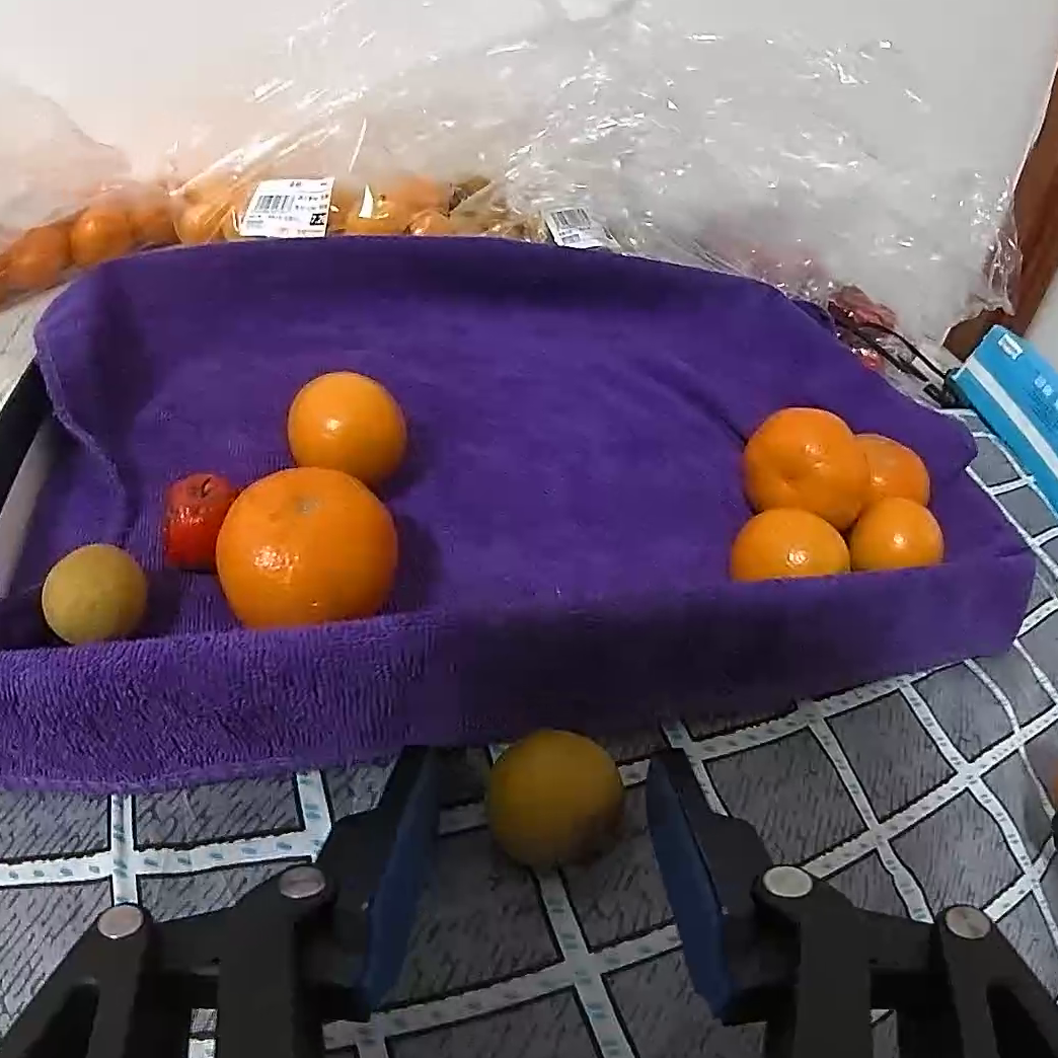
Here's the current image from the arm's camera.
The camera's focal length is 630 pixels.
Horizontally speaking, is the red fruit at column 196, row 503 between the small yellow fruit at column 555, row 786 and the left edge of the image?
yes
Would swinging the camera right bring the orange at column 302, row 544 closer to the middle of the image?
no
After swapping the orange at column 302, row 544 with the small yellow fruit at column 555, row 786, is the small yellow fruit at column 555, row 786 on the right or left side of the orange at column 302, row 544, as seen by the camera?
left
